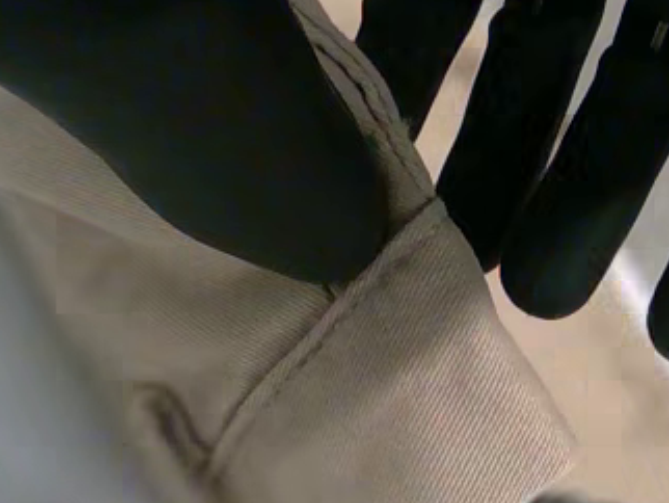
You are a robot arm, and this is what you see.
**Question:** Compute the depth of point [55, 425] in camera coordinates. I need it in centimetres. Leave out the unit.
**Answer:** 16.6

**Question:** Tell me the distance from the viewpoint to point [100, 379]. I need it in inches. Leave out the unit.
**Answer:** 6.9

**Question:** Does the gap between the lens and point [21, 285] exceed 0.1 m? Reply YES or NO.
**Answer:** YES.

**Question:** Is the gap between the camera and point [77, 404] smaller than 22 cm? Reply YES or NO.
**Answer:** YES.

